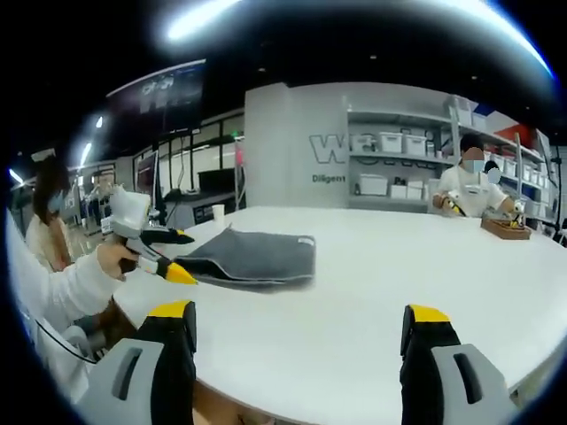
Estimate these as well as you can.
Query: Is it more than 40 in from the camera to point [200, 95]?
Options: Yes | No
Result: No
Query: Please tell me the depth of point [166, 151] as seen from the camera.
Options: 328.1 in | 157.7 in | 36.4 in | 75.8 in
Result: 157.7 in
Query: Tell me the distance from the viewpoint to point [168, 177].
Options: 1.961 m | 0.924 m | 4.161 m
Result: 4.161 m
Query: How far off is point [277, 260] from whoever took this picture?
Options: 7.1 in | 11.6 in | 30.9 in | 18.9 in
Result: 18.9 in
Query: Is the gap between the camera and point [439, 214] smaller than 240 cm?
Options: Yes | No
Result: Yes
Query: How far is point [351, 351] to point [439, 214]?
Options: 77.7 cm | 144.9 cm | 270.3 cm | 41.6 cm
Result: 144.9 cm
